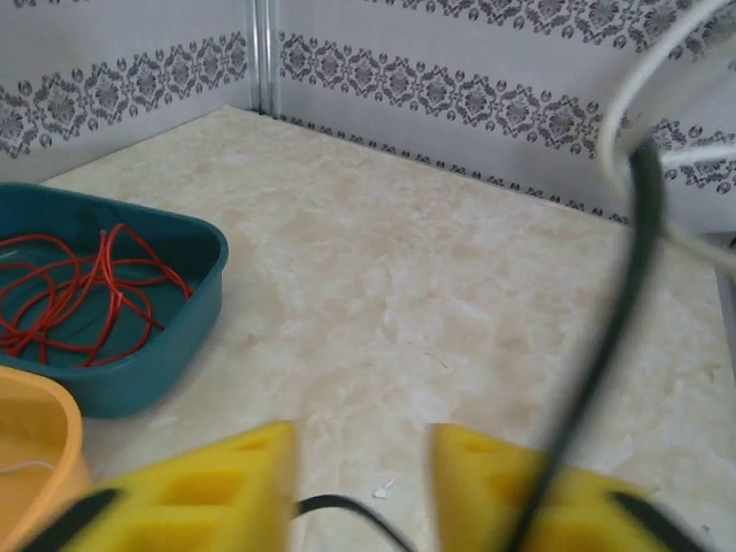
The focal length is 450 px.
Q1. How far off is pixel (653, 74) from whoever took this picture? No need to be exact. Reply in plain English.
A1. The depth is 52 centimetres.

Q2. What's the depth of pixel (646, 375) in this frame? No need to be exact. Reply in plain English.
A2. 36 centimetres or so.

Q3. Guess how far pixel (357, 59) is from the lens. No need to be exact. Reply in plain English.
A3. Roughly 68 centimetres from the viewpoint.

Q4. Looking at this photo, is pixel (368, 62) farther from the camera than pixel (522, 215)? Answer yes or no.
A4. Yes.

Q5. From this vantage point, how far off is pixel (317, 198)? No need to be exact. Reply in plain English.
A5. I'd say 53 centimetres.

